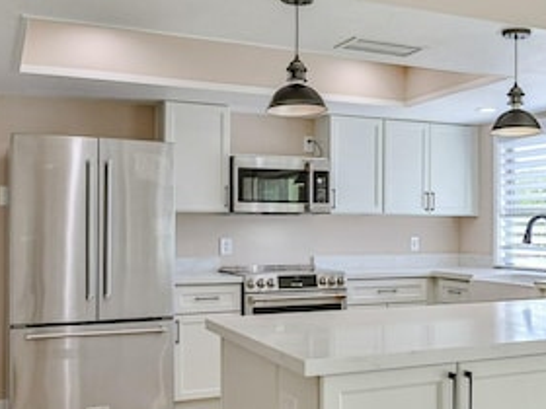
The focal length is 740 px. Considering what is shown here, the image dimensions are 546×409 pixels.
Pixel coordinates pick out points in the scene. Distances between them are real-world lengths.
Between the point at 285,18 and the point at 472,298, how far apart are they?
2750 millimetres

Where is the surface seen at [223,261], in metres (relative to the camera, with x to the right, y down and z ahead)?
(-0.35, 0.44, 5.71)

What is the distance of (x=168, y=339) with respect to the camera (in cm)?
486

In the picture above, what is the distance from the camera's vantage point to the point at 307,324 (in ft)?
8.45

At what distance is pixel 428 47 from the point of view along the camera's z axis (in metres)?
3.59

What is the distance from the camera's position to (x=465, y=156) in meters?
6.10

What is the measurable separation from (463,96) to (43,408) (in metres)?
3.29

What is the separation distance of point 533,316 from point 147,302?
8.94 feet

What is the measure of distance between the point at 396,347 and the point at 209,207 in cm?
334

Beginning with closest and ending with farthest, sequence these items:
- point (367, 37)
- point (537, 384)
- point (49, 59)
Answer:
1. point (537, 384)
2. point (367, 37)
3. point (49, 59)

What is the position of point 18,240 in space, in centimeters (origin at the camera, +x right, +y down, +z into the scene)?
(-146, 22, 463)

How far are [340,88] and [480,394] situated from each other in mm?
3642

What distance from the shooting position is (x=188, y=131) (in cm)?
526

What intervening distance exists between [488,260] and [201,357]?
255 cm

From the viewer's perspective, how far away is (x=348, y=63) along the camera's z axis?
5525 mm

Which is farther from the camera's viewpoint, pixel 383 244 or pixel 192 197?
pixel 383 244

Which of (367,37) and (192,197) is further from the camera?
(192,197)

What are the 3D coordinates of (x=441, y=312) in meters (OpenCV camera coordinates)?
(0.68, 0.44, 2.89)

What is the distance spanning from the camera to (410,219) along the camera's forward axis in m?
6.33

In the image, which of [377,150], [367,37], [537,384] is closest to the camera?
[537,384]

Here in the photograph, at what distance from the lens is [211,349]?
5.07 meters

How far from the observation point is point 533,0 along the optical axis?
315 cm

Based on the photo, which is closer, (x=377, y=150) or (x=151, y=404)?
(x=151, y=404)
